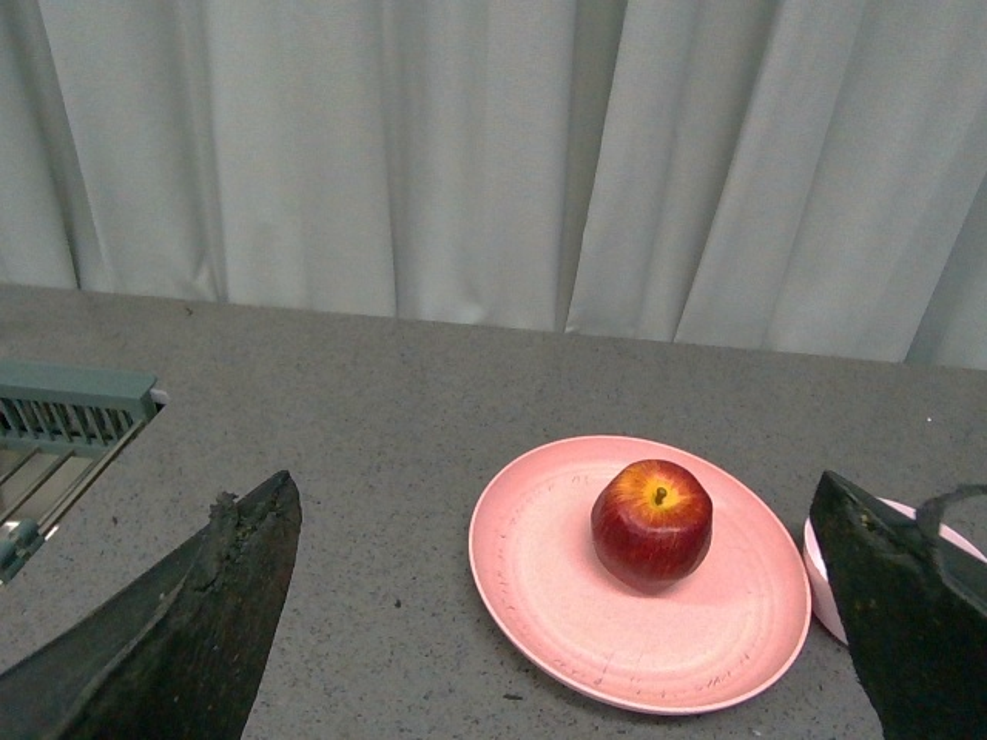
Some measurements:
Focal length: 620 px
**Where's the apple at pixel column 653, row 512 relative to you, gripper frame, all three ways? Reply in plain English.**
Move the gripper 92 millimetres to the right, 199 millimetres down and 215 millimetres forward.

